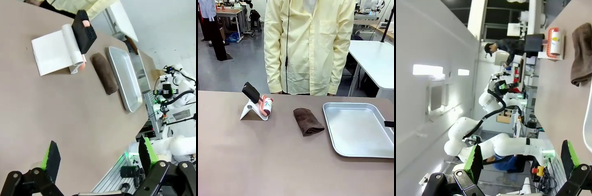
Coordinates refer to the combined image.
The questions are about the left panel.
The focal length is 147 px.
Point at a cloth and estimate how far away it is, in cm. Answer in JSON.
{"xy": [104, 72], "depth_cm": 58.4}
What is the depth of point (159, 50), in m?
3.652
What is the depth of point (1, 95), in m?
0.250
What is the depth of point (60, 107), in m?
0.381
